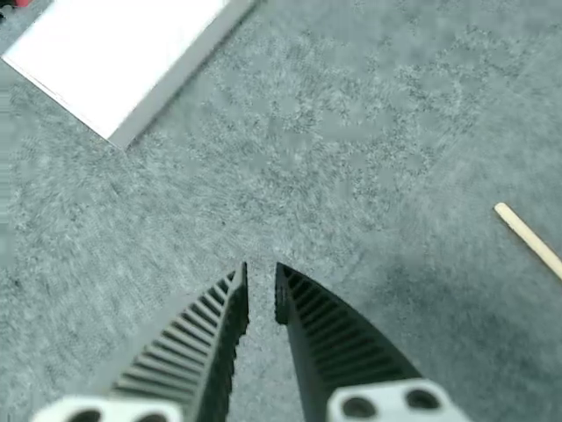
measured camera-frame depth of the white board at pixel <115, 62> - 25 cm
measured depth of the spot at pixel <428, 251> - 21 cm
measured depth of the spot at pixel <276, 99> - 25 cm
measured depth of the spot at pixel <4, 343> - 23 cm
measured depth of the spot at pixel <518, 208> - 21 cm
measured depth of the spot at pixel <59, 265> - 24 cm
